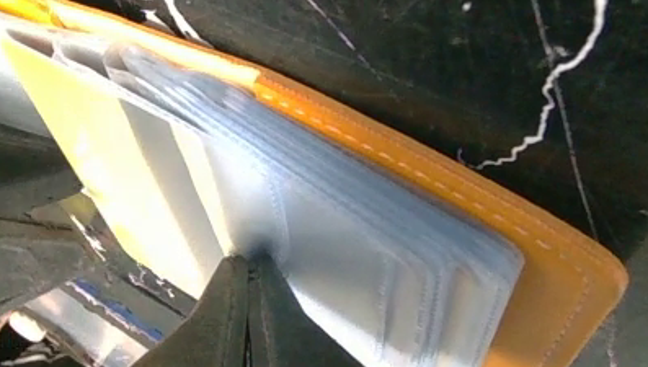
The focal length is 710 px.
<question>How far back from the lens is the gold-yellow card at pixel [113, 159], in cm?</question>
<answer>14.4</answer>
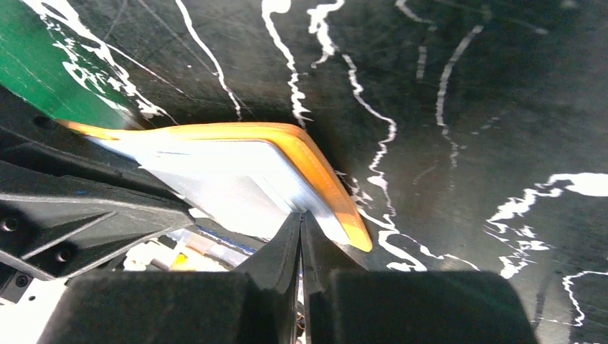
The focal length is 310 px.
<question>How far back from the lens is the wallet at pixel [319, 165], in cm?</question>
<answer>10.6</answer>
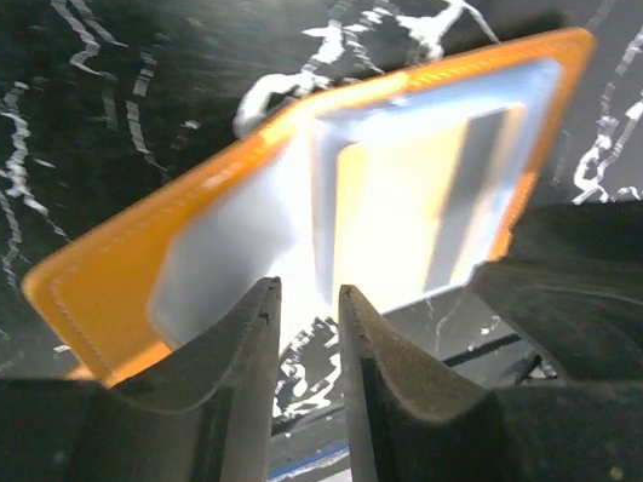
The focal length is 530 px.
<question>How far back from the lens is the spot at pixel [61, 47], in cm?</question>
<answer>9.6</answer>
